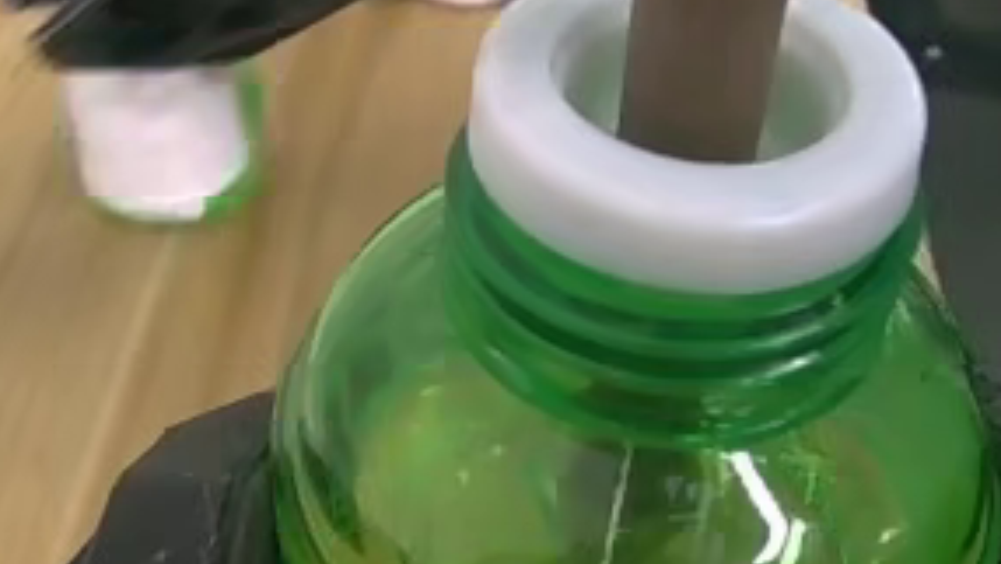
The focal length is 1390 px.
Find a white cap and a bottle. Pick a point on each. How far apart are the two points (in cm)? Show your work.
White cap: pixel (729, 229), depth ≈ 6.0 cm
Bottle: pixel (635, 499), depth ≈ 6.9 cm
Difference in the image plane ≈ 1.3 cm
Depth difference = 6.9 - 6.0 = 0.9 cm
Total distance = sqrt(difference in the image plane^2 + depth difference^2) = sqrt(1.3^2 + 0.9^2) = 1.6 cm
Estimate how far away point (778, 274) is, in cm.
6.2
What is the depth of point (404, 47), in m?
0.411
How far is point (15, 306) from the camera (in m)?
0.313
